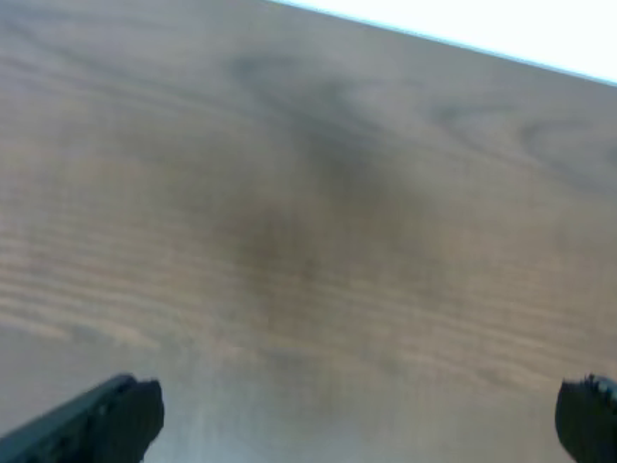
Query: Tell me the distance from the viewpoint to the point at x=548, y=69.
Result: 49 cm.
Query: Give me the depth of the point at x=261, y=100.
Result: 43 cm.
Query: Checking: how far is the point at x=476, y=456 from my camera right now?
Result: 33 cm.
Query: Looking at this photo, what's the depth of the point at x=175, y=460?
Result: 31 cm.
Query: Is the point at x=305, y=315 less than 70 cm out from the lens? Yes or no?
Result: Yes.
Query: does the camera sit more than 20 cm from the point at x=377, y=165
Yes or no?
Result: Yes.
